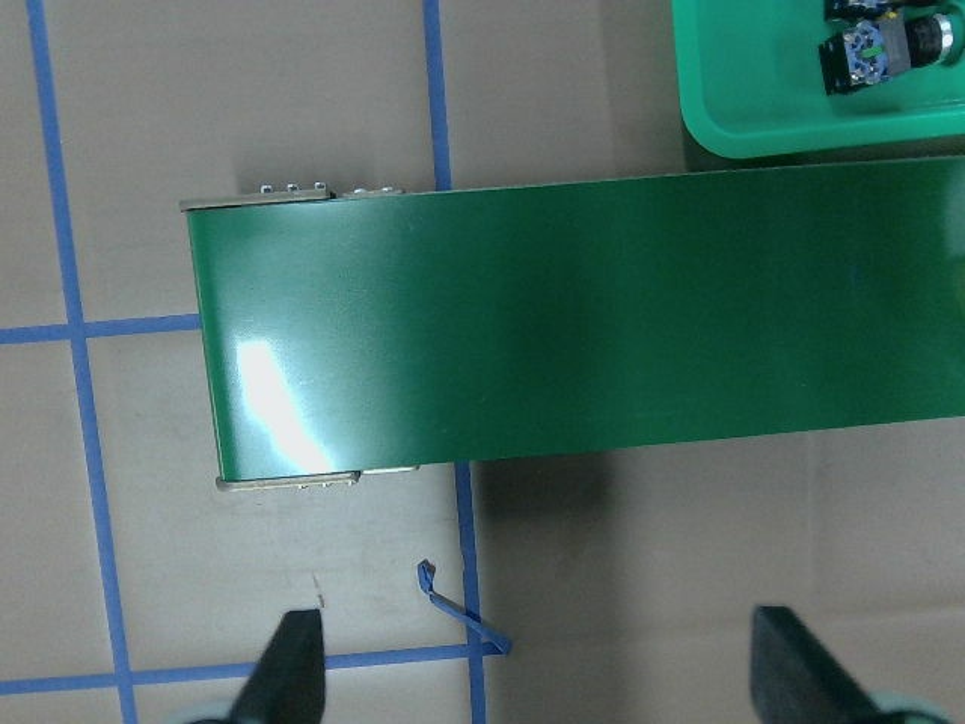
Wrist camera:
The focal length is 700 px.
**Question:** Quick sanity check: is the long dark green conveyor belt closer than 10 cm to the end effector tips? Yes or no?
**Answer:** No.

